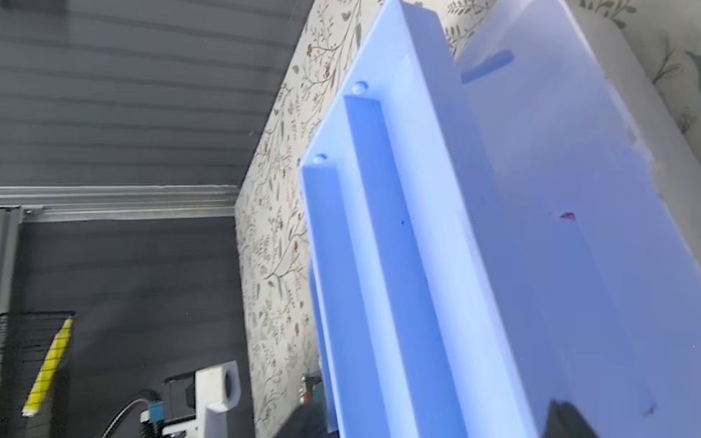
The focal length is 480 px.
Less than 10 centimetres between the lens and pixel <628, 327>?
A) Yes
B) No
B) No
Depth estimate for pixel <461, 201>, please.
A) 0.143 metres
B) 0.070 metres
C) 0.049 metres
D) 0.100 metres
A) 0.143 metres
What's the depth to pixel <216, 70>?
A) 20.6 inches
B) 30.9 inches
B) 30.9 inches
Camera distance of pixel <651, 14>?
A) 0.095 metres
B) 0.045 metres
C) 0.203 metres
C) 0.203 metres
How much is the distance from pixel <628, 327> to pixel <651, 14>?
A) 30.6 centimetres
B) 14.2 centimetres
B) 14.2 centimetres
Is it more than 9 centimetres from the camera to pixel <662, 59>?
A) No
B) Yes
B) Yes
